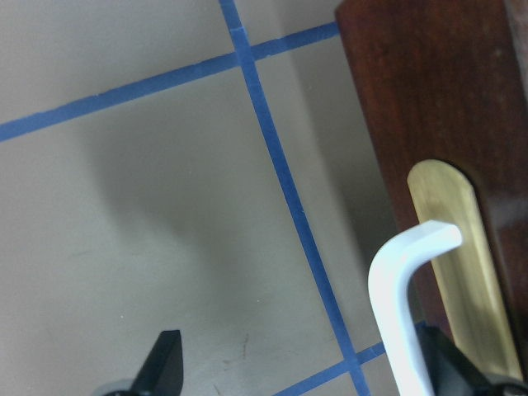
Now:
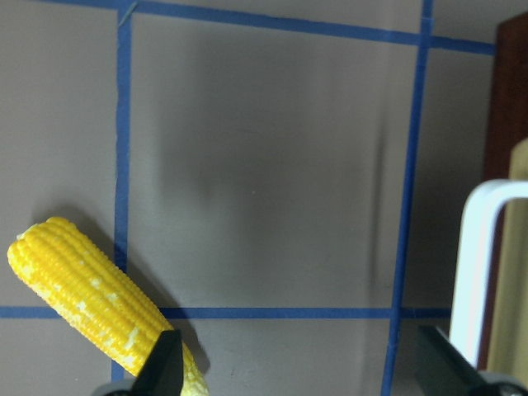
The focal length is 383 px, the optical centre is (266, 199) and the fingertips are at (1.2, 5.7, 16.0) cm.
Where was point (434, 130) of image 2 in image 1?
[302, 150]
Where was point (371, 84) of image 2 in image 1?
[205, 133]
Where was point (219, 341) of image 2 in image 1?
out of view
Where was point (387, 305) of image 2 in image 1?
[340, 358]
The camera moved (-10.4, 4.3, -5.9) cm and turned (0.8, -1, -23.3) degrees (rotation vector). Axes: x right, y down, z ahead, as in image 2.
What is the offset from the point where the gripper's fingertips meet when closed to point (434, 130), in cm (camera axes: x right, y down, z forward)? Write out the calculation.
Match in image 1: (302, 150)
Lens distortion: small
Corrected for the turn = (302, 150) rotated by (-0.8, 1, 23.3) degrees = (324, 175)
Parallax in x = 324 - 434 = -110 px
Pixels from centre = 324 - 266 = 58 px
Depth = (focal length * move right - pixels from centre * move ahead) / parallax = (383 * (-10.4) - 58 * (-5.9)) / (-110) = (-3983.2 - (-342.2)) / (-110) = -3641 / (-110) = 33.1 cm
Right of the camera = (x - centre x) * depth / focal length = (434 - 266) * 33.1 / 383 = 14.5 cm
Down from the camera = (y - centre y) * depth / focal length = (130 - 199) * 33.1 / 383 = -6.0 cm
Offset = (right, down, depth) - fingertips = (14.5, -6.0, 33.1) - (1.2, 5.7, 16.0) = (13.3, -11.7, 17.1) cm
Would closing now pinch that exact spot? no
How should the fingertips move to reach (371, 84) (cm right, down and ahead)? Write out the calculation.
Match in image 1: (205, 133)
Lens distortion: small
Corrected for the turn = (205, 133) rotated by (-0.8, 1, 23.3) degrees = (242, 121)
Parallax in x = 242 - 371 = -129 px
Pixels from centre = 242 - 266 = -24 px
Depth = (focal length * move right - pixels from centre * move ahead) / parallax = (383 * (-10.4) - (-24) * (-5.9)) / (-129) = (-3983.2 - 141.6) / (-129) = -4124.8 / (-129) = 32.0 cm
Right of the camera = (x - centre x) * depth / focal length = (371 - 266) * 32.0 / 383 = 8.8 cm
Down from the camera = (y - centre y) * depth / focal length = (84 - 199) * 32.0 / 383 = -9.6 cm
Offset = (right, down, depth) - fingertips = (8.8, -9.6, 32.0) - (1.2, 5.7, 16.0) = (7.6, -15.3, 16.0) cm
Would closing now pinch that exact spot? no
